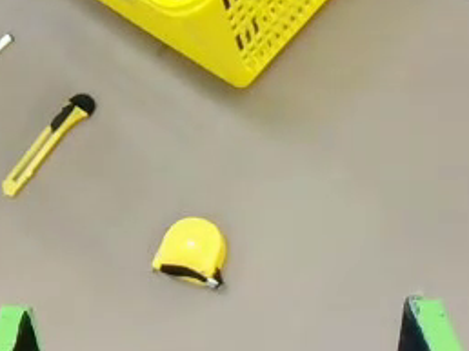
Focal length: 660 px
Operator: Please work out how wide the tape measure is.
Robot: That'd be about 0.062 meters.
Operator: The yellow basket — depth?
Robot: Roughly 0.617 meters.
